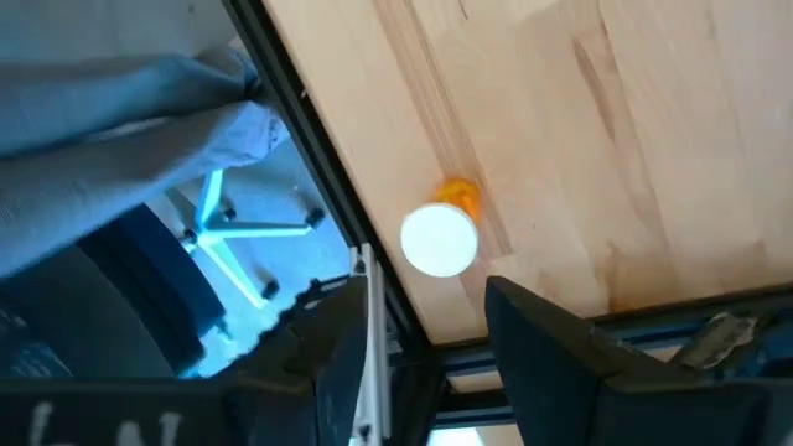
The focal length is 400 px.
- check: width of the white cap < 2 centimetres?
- no
